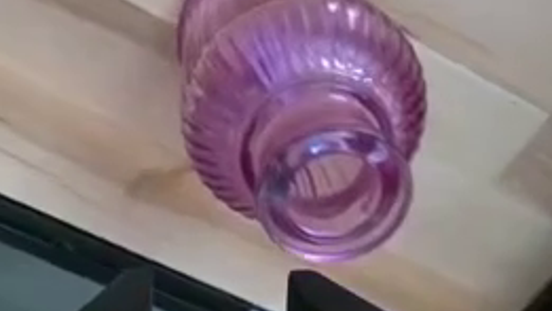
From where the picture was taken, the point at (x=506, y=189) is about 29.4 centimeters away.
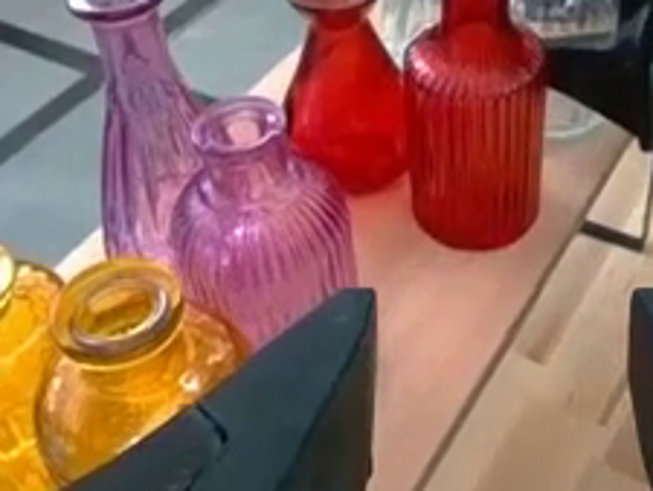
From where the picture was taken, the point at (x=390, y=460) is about 35.2 centimeters away.
